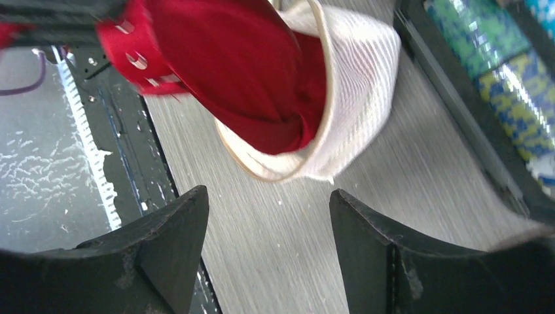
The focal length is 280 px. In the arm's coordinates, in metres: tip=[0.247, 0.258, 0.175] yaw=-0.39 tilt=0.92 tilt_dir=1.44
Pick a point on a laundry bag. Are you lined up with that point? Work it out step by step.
Laundry bag: pixel (361, 42)
Going straight down, the gripper lands at: (319, 177)
Error right in the picture: about 0.045 m
Error up in the picture: about 0.111 m
Picture right, in the arm's axes = (cos(yaw), sin(yaw)) = (cos(-0.39), sin(-0.39)) = (0.925, -0.380)
Picture up, in the arm's axes = (-sin(yaw), cos(yaw)) = (0.380, 0.925)
Move = error right * picture right + error up * picture up = 0.045 * (0.925, -0.380) + 0.111 * (0.380, 0.925) = (0.084, 0.086) m
Target = tip + move = (0.247, 0.258) + (0.084, 0.086) = (0.331, 0.344) m
Distance to move = sqrt(0.084^2 + 0.086^2) = 0.120 m
Lined up (within 0.02 m)? 0.120 >= 0.02, so no
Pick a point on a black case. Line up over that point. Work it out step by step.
Black case: pixel (517, 188)
Going straight down, the gripper lands at: (319, 177)
Error right in the picture: about 0.151 m
Error up in the picture: about -0.003 m
Picture right, in the arm's axes = (cos(yaw), sin(yaw)) = (cos(-0.39), sin(-0.39)) = (0.925, -0.380)
Picture up, in the arm's axes = (-sin(yaw), cos(yaw)) = (0.380, 0.925)
Move = error right * picture right + error up * picture up = 0.151 * (0.925, -0.380) + (-0.003) * (0.380, 0.925) = (0.139, -0.060) m
Target = tip + move = (0.247, 0.258) + (0.139, -0.060) = (0.386, 0.198) m
Distance to move = sqrt(0.139^2 + (-0.060)^2) = 0.151 m
Lined up before moving (within 0.02 m)? 0.151 >= 0.02, so no
